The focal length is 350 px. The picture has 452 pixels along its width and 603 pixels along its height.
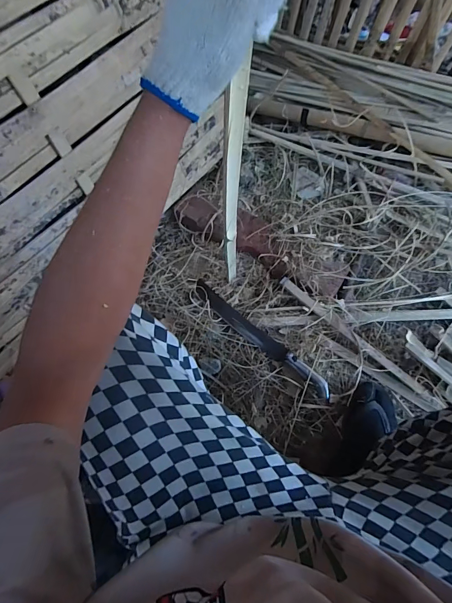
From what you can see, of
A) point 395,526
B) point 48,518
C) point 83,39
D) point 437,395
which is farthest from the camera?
point 437,395

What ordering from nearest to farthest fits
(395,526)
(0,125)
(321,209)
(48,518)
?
1. (48,518)
2. (395,526)
3. (0,125)
4. (321,209)

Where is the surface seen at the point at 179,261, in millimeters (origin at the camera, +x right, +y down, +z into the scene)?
(-123, -106, 909)

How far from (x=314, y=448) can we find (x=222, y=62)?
695mm

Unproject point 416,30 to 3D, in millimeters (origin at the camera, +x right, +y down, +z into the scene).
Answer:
(534, -760, 969)

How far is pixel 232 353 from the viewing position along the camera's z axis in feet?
2.590

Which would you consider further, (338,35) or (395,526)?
(338,35)

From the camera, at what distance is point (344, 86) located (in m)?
1.005

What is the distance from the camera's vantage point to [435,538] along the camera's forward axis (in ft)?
1.332

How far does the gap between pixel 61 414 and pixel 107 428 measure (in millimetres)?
114

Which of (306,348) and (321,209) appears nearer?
(306,348)

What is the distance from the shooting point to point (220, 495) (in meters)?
0.427

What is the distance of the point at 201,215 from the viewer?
0.897 metres

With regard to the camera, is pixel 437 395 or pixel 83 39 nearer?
pixel 83 39

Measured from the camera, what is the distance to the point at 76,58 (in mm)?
601

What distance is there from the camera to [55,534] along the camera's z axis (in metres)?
0.226

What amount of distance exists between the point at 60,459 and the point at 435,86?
1231 mm

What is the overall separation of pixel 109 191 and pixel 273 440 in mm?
623

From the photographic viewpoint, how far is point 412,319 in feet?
2.696

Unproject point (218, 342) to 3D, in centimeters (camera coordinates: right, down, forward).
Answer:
(-1.7, 9.4, 79.9)

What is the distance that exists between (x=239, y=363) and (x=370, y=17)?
3.556 feet

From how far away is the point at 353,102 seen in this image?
0.952m

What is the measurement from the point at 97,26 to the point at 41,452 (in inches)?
26.31
